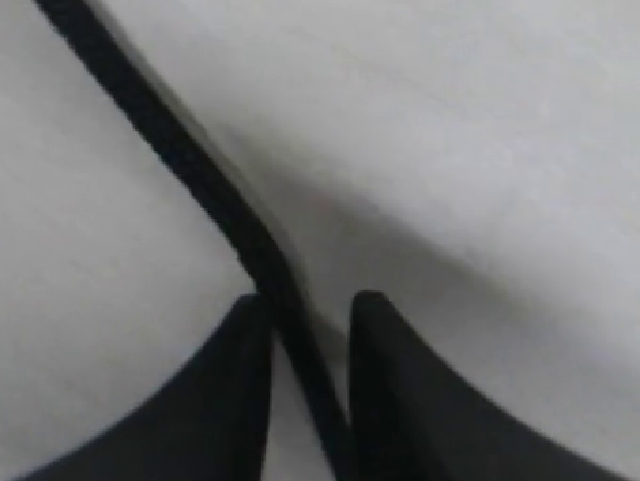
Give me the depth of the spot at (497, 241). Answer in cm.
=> 13.1 centimeters
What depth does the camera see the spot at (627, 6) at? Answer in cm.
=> 12.1 centimeters
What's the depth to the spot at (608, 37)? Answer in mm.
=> 122 millimeters
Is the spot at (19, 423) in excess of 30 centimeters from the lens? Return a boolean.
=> False
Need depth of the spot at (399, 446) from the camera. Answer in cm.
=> 7.7 centimeters
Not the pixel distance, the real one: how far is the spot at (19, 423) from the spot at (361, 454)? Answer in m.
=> 0.075 meters
